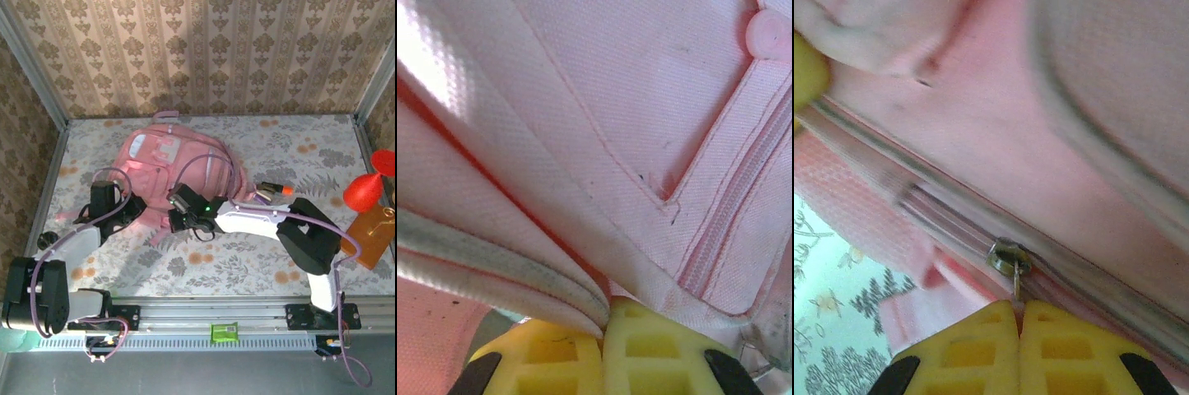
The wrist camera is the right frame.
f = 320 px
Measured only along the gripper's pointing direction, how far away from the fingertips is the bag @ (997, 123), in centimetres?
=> About 2.7 centimetres, forward only.
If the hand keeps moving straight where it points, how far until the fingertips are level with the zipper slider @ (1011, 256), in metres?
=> 0.011 metres forward.
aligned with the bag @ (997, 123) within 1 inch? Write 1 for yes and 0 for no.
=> 0
